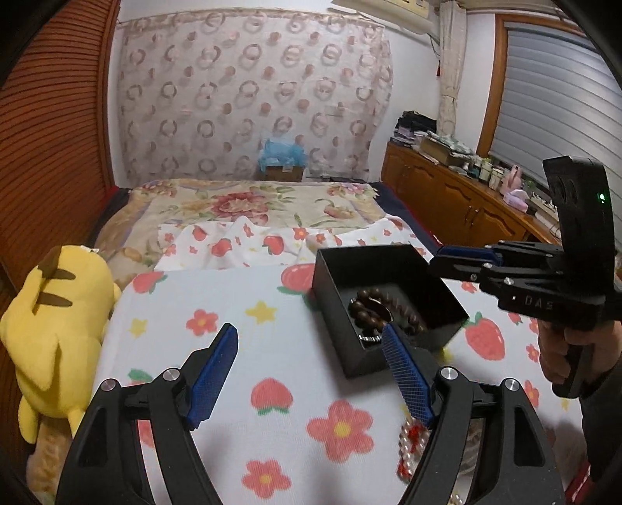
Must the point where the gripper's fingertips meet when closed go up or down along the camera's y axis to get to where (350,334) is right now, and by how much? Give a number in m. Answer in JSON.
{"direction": "down", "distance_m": 0.022}

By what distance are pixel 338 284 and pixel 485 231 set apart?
1.376 meters

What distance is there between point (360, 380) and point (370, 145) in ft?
7.385

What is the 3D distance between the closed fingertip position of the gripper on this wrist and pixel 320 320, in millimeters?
127

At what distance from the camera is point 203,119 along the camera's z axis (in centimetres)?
148.8

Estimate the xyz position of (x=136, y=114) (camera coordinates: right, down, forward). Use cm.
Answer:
(-139.5, -119.7, 123.8)

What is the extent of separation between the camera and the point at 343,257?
0.270m

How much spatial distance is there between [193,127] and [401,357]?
6.722 feet

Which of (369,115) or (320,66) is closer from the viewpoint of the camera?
(320,66)

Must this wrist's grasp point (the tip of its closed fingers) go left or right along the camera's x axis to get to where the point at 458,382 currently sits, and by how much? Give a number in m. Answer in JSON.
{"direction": "right", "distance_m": 0.052}

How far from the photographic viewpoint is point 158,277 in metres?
0.268

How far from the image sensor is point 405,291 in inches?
11.80

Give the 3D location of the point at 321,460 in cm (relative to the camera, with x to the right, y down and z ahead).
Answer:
(0.9, 15.4, 14.1)

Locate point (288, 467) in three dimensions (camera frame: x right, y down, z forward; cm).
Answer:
(-1.7, 15.6, 13.3)

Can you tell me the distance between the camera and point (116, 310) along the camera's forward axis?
0.214 m

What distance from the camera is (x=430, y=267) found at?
0.571 feet

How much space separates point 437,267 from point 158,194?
1.212 metres

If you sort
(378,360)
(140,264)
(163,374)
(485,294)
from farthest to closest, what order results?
(140,264) → (485,294) → (378,360) → (163,374)

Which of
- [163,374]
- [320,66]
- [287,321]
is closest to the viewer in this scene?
[163,374]

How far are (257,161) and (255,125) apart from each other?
32.4 centimetres

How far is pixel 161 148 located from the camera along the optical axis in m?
1.515

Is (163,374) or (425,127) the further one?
(425,127)

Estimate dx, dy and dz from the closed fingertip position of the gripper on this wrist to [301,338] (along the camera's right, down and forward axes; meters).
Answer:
(-0.009, 0.041, 0.103)

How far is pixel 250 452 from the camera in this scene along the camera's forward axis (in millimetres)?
139

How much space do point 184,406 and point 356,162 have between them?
2.233m

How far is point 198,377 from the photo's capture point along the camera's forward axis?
7.3 cm
